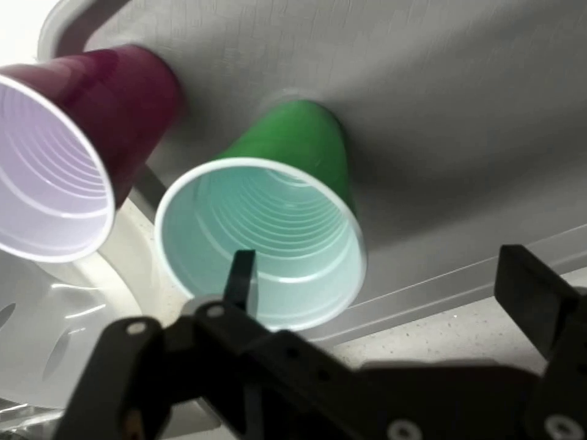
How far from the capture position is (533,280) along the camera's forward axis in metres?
0.134

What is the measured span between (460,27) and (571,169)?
11.3 cm

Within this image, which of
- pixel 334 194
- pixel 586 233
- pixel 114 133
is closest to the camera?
pixel 334 194

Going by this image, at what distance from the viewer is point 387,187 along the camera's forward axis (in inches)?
11.73

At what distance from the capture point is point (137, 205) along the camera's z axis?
323 millimetres

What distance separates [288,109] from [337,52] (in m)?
0.044

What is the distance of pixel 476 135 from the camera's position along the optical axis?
10.60 inches

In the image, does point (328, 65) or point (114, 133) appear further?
point (328, 65)

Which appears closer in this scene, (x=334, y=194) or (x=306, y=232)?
(x=334, y=194)

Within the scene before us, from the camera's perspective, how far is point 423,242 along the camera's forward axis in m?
0.319

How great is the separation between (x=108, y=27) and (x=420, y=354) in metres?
0.340

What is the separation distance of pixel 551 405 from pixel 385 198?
0.770ft

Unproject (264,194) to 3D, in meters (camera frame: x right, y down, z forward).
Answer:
(-0.017, -0.016, 0.268)

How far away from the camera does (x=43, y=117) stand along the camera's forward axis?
0.772 ft

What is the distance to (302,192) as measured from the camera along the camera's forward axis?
0.917 ft

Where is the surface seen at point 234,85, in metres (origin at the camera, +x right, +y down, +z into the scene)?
(-0.037, -0.083, 0.275)

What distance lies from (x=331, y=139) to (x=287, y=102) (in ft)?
0.189

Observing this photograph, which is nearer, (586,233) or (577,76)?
(577,76)

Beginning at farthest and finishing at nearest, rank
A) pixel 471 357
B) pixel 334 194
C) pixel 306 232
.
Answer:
pixel 471 357, pixel 306 232, pixel 334 194

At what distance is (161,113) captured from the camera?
251 millimetres

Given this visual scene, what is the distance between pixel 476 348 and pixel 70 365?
33.6cm

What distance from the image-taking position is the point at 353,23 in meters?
0.245

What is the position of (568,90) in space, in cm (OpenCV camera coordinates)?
(15.2, -7.2, 24.6)
